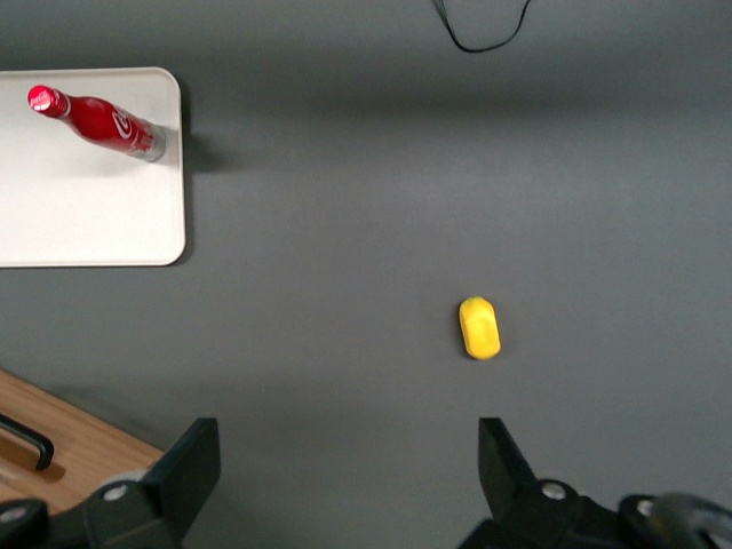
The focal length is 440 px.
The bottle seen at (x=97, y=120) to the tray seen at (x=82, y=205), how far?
~18.7 centimetres
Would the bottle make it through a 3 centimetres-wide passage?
no
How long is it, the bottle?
~17.5 centimetres
